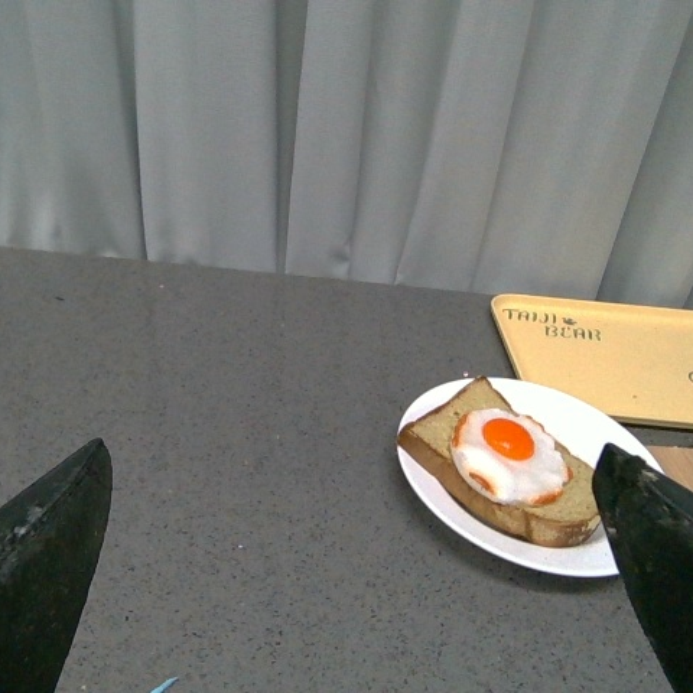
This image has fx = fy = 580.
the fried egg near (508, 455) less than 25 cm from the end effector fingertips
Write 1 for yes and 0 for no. 0
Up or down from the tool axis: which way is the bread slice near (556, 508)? Down
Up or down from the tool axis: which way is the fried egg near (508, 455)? Down
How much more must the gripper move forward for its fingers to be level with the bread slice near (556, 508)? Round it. 0.21 m
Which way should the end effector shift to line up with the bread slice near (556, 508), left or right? Right
